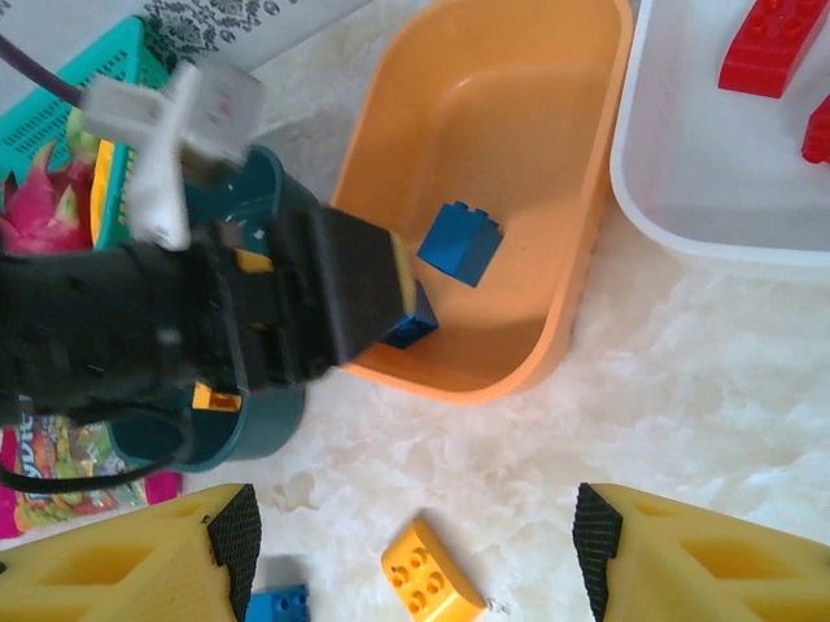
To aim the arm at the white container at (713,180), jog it sixteen centimetres right and two centimetres up.
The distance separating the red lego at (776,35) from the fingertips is thirty centimetres.
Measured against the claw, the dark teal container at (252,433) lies left.
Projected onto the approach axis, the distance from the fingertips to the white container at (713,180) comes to twenty-one centimetres.
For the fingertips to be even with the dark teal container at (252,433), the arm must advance twenty centimetres.
